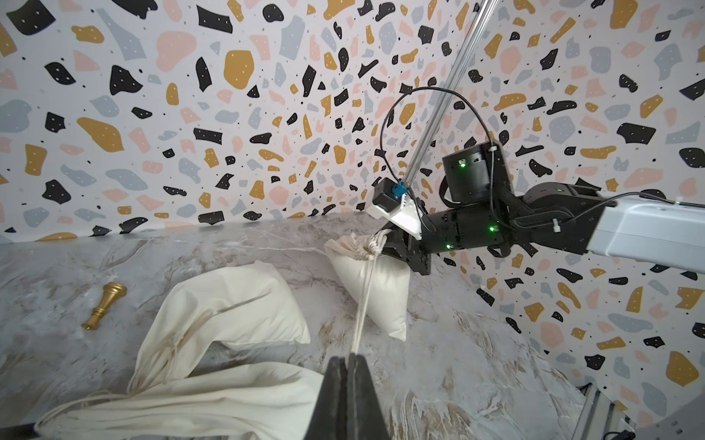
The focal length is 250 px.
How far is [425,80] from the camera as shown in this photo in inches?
29.12

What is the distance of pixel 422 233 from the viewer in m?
0.36

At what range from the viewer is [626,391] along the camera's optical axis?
1.871 feet

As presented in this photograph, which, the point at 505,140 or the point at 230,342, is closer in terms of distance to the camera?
the point at 230,342

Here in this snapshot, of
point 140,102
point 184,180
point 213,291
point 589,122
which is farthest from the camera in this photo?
point 589,122

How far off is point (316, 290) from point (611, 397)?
747mm

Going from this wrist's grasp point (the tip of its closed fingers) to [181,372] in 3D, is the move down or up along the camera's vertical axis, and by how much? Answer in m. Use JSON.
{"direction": "down", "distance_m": 0.110}

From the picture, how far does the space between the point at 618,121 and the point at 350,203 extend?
0.69 meters

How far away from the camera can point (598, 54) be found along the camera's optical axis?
56.0cm

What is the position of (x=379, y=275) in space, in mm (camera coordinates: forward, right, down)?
(401, 51, 71)

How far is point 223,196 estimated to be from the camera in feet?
1.96

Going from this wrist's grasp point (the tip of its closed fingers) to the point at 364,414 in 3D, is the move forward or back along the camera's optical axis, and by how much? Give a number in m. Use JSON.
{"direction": "back", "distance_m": 0.032}

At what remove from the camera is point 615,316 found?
576 mm

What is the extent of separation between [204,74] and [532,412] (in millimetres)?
878

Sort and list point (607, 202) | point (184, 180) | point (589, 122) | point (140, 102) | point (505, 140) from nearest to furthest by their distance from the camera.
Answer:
point (607, 202) → point (140, 102) → point (184, 180) → point (589, 122) → point (505, 140)

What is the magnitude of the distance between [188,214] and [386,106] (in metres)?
0.58

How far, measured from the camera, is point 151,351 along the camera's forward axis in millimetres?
320

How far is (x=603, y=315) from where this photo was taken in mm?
590

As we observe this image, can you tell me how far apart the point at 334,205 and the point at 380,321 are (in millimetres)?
470

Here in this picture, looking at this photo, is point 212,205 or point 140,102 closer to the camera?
point 140,102

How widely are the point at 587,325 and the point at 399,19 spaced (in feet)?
2.76

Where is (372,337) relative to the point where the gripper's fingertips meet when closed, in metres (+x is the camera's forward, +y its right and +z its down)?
(0.411, 0.050, 0.157)

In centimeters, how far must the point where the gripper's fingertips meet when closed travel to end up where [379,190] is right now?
25.8

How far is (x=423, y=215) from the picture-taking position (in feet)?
1.20

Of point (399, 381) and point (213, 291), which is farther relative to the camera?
point (399, 381)

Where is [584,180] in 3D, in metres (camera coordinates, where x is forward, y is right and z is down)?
(0.598, 0.573, -0.112)

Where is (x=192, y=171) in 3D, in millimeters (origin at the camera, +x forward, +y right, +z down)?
(523, -331, -115)
